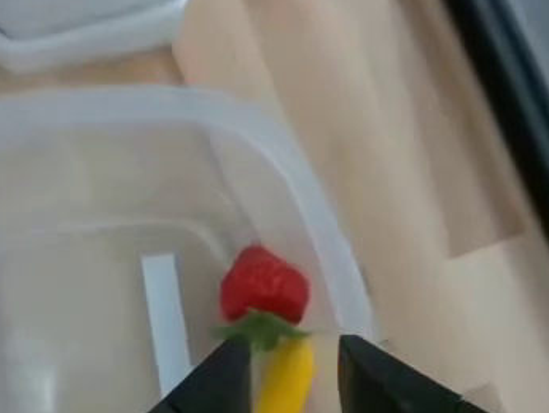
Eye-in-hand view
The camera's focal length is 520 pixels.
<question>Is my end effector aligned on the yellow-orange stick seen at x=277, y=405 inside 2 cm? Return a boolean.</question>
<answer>False</answer>
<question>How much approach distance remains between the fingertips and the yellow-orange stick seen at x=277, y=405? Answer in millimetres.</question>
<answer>Close to 50 mm.</answer>
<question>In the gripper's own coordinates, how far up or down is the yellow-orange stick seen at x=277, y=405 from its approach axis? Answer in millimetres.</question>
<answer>You'd move 47 mm down.</answer>
